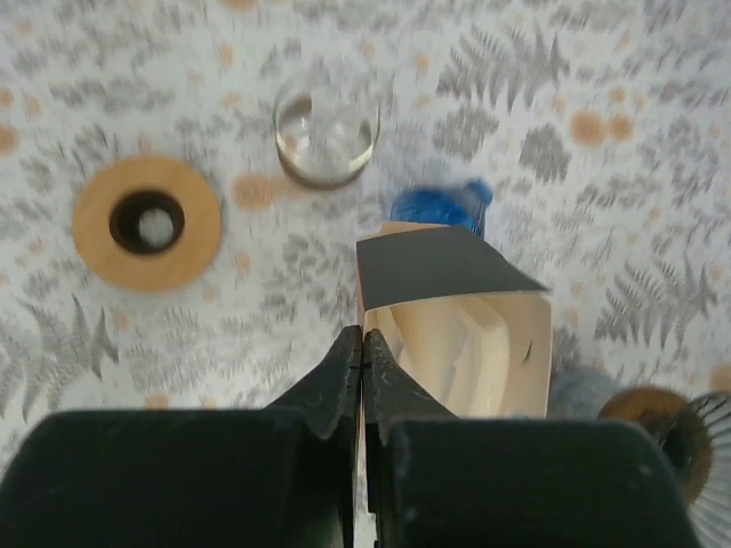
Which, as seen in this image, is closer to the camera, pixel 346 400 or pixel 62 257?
pixel 346 400

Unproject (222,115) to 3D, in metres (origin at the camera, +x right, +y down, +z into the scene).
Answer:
(-0.137, -0.154, 0.420)

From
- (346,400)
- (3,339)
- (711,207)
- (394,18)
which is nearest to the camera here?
(346,400)

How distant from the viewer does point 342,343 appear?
0.407 ft

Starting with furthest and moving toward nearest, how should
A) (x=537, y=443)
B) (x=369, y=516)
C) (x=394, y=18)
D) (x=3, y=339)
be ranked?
1. (x=394, y=18)
2. (x=3, y=339)
3. (x=369, y=516)
4. (x=537, y=443)

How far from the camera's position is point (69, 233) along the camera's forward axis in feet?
1.279

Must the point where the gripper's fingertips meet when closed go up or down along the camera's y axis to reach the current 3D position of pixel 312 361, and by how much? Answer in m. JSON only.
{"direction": "down", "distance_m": 0.058}

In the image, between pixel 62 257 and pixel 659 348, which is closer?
pixel 62 257

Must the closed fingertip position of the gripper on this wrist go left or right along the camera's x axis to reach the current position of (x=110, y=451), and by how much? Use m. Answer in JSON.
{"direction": "left", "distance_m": 0.016}

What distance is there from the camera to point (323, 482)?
5.1 centimetres

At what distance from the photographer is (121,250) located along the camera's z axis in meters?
0.370

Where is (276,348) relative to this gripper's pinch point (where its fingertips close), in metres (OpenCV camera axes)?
(-0.081, 0.045, 0.259)

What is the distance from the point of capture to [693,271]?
48.3 cm

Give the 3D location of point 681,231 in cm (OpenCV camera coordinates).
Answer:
(34.6, -5.2, 48.5)

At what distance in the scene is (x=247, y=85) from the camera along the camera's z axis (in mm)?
426

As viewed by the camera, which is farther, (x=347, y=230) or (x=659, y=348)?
(x=659, y=348)

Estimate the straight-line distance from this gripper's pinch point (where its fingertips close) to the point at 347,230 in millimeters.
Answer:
287

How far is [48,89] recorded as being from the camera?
39.8cm

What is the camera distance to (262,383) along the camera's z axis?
0.403m

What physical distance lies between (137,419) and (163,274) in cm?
36.9

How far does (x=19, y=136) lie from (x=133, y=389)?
0.808 feet

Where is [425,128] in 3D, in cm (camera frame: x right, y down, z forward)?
(5.9, -15.2, 45.0)

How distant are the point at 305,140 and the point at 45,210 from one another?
250mm

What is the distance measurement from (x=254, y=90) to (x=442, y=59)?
19.6 centimetres

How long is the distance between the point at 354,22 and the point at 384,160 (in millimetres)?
147

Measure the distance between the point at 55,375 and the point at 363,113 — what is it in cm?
36.8

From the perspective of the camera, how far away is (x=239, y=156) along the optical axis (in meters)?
0.419
